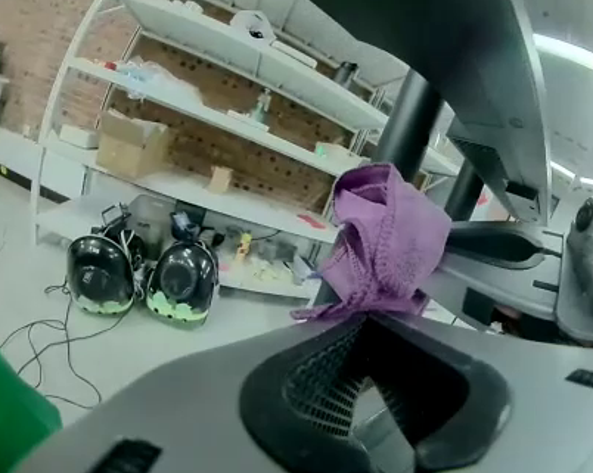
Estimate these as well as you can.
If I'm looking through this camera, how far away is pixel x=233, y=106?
About 1551 millimeters.
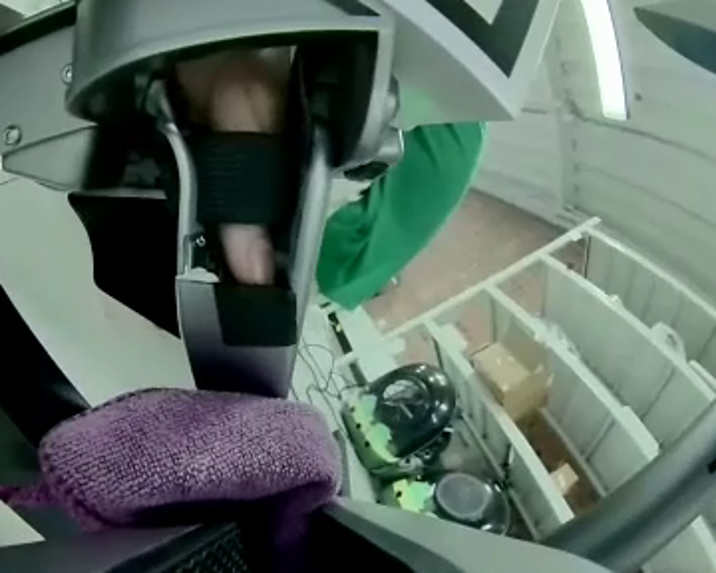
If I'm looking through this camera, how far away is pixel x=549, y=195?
About 3132 millimeters.
